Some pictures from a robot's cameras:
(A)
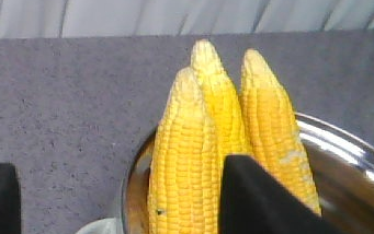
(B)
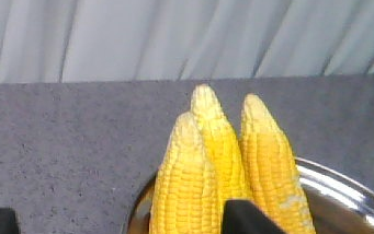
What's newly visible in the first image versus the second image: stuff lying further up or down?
down
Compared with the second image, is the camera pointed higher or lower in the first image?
lower
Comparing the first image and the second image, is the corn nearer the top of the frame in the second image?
no
